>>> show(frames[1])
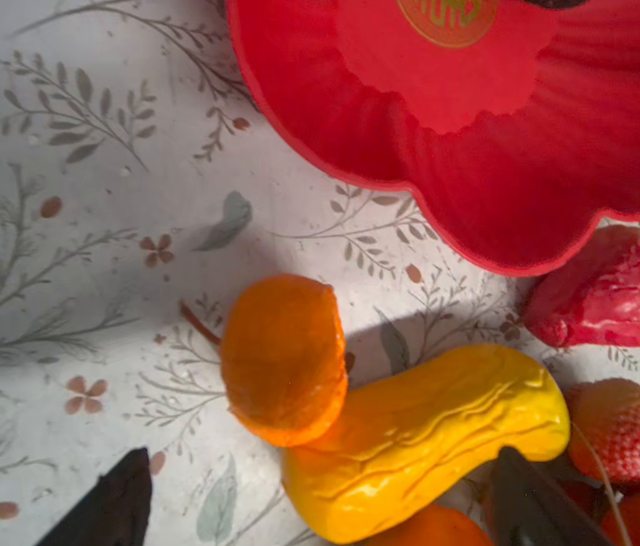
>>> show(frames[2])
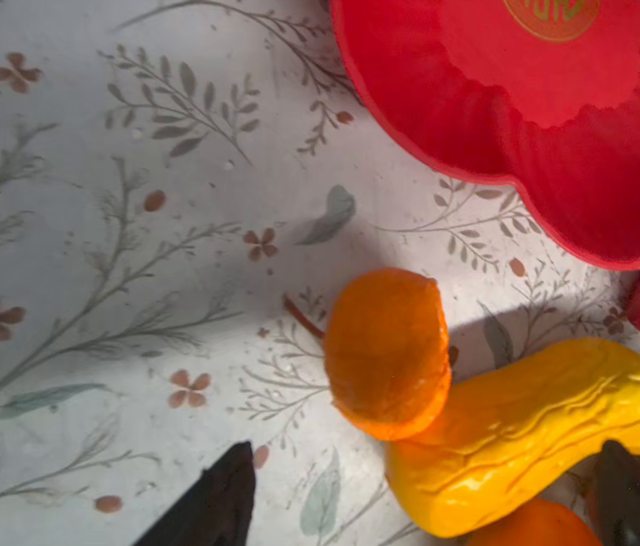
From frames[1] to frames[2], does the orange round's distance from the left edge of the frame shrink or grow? grow
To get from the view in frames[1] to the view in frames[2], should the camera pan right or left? left
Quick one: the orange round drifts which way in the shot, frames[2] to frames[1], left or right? left
